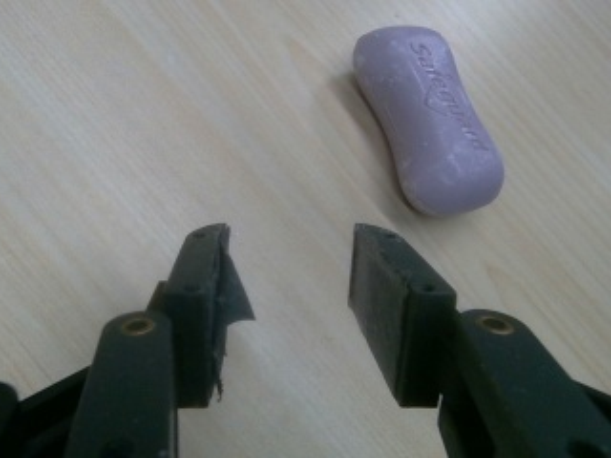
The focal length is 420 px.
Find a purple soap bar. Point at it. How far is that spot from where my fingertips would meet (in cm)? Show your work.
Where the fingertips would meet: at (284, 252), depth ≈ 11.2 cm
Purple soap bar: at (449, 168), depth ≈ 17.1 cm
Forward = object depth - fingertip depth = 17.1 - 11.2 = 5.9 cm
Right of the fingertips ≈ 7.3 cm
Down from the fingertips ≈ -3.1 cm
Total distance = √(forward² + right² + down²) = √(5.9² + 7.3² + (-3.1)²) = 9.9 cm
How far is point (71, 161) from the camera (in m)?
0.152
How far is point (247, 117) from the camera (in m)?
0.181
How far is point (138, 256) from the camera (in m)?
0.149
